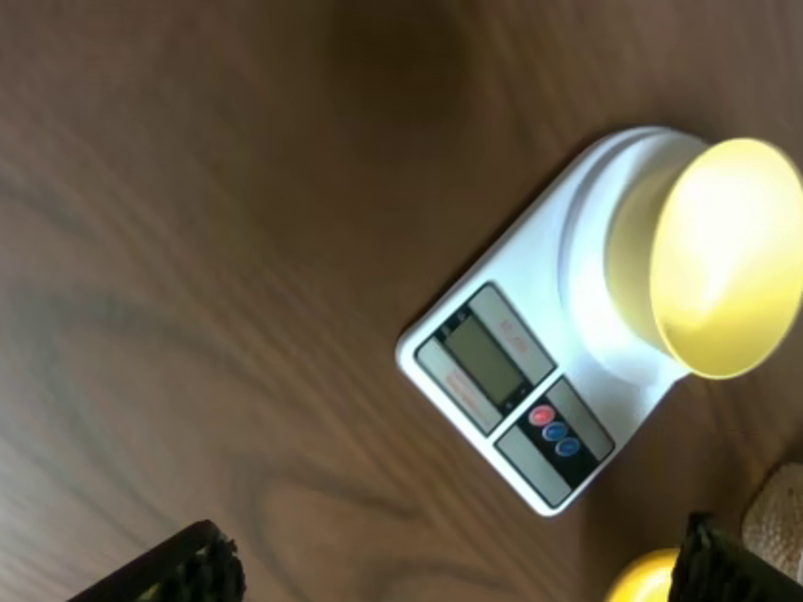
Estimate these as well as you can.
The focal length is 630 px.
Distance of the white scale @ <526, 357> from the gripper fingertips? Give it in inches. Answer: 9.5
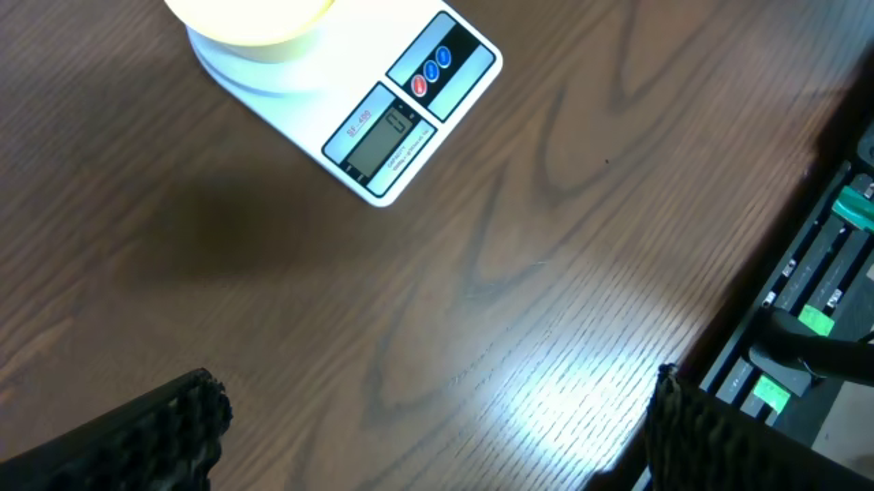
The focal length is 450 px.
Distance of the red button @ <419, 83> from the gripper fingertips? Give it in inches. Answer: 10.9
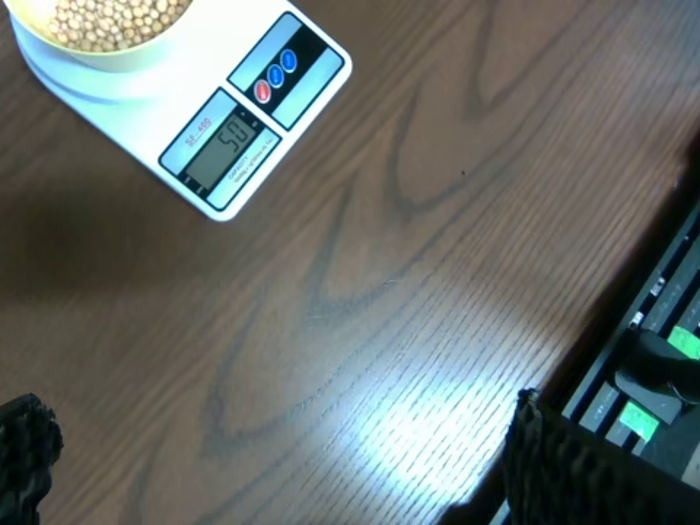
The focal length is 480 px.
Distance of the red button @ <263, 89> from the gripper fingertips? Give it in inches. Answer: 10.9
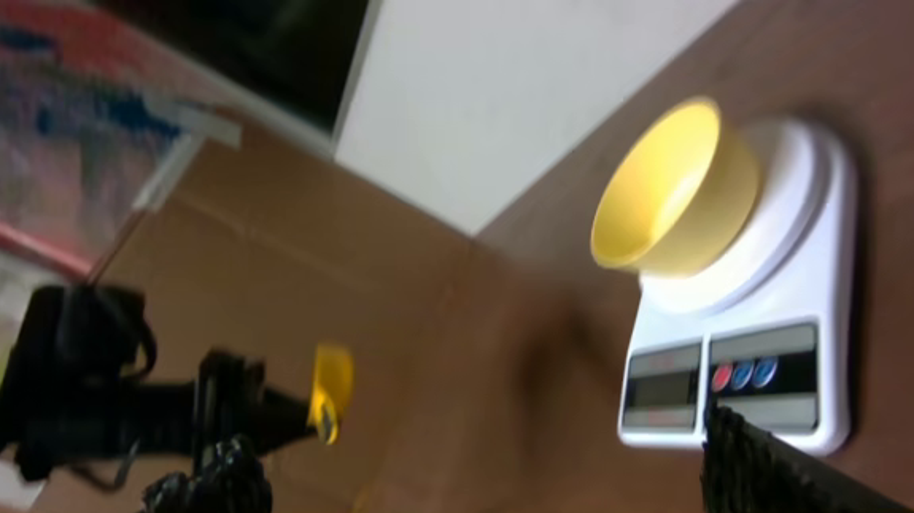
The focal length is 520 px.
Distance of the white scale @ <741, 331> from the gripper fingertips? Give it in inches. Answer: 9.9
